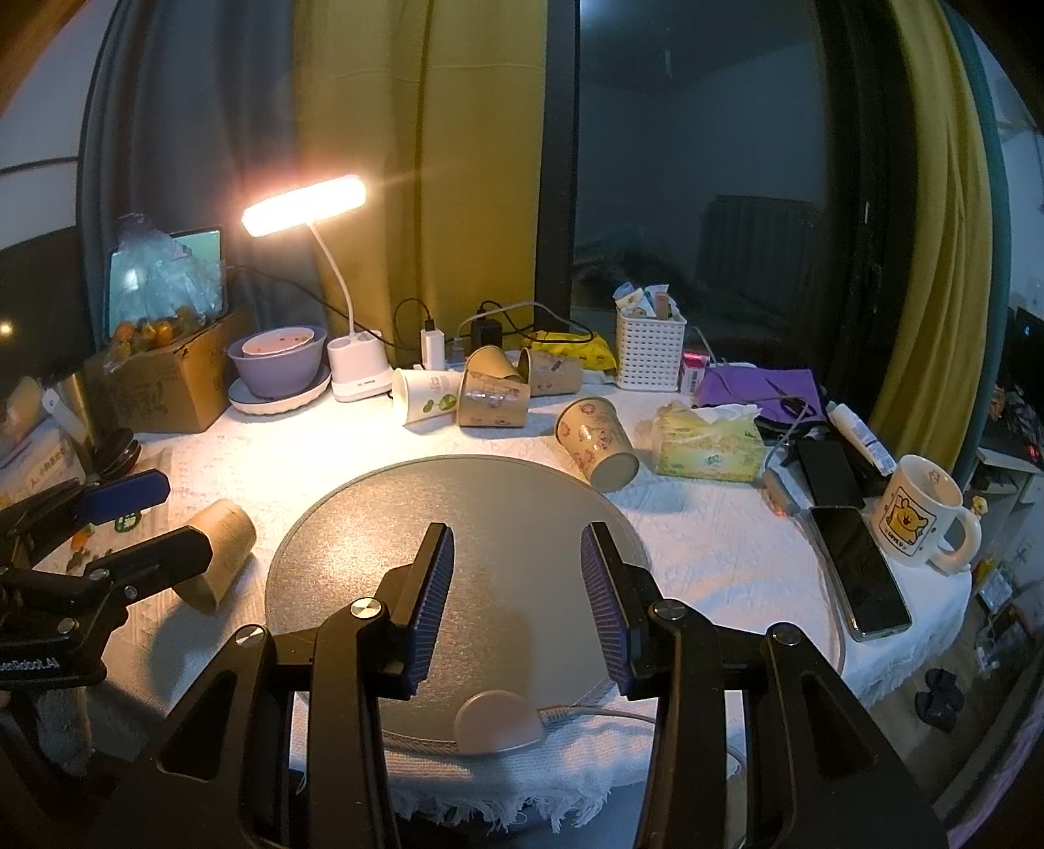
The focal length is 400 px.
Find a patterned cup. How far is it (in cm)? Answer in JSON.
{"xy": [588, 428], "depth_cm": 39.3}
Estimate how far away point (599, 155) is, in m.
0.567
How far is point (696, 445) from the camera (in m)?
0.391
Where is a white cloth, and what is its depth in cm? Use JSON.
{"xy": [744, 564], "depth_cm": 29.7}
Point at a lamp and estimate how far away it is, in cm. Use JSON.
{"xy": [360, 369], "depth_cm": 59.4}
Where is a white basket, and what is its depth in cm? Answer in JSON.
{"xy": [650, 346], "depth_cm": 57.4}
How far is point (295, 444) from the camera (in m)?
0.453
